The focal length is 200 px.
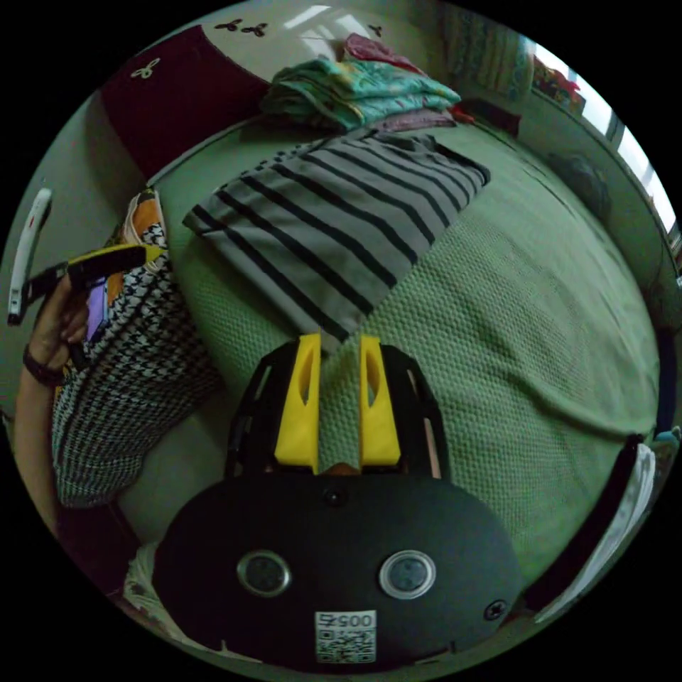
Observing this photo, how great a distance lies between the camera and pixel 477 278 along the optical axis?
0.637 ft

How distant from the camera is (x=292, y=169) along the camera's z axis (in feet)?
0.675

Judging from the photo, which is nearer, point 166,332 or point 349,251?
point 349,251

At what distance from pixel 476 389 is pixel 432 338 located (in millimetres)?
72

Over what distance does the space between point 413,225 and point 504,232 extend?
0.177 meters

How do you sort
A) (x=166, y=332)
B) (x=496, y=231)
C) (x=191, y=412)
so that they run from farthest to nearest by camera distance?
(x=191, y=412), (x=166, y=332), (x=496, y=231)

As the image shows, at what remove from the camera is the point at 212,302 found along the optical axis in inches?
8.85

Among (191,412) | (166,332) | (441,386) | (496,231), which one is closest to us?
(441,386)

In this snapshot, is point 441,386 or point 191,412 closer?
point 441,386

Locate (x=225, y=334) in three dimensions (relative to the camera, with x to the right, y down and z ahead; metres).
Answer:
(-0.139, -0.014, 0.211)

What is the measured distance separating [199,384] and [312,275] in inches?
24.97

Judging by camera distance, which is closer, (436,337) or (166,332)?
(436,337)

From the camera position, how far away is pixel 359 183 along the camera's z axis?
196mm

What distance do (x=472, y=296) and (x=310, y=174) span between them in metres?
0.251

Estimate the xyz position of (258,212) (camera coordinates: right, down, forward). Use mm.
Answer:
(-113, -177, 215)

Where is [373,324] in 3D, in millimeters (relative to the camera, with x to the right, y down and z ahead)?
(30, -22, 197)

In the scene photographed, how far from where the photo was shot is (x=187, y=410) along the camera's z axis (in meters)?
0.645

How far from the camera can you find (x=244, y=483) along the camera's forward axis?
0.150ft

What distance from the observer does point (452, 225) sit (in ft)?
0.707

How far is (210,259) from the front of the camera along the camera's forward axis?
0.232m

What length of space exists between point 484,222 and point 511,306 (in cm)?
14.5

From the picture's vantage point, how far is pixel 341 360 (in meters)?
0.187

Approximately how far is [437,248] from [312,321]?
0.171 meters
